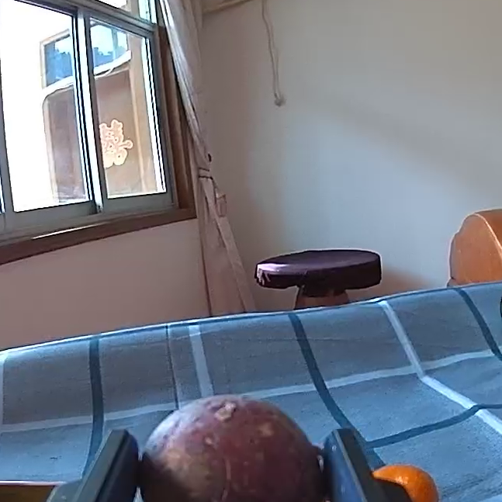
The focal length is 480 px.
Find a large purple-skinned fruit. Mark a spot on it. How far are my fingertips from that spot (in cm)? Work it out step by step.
Where the fingertips would meet: pixel (228, 444), depth ≈ 13.1 cm
Large purple-skinned fruit: pixel (233, 485), depth ≈ 10.2 cm
Forward = object depth - fingertip depth = 10.2 - 13.1 = -2.9 cm
Right of the fingertips ≈ 0.1 cm
Down from the fingertips ≈ 0.2 cm
Total distance = sqrt(forward^2 + right^2 + down^2) = sqrt((-2.9)^2 + 0.1^2 + 0.2^2) = 2.9 cm
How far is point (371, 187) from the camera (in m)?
2.426
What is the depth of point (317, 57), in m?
2.305
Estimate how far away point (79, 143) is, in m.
1.812
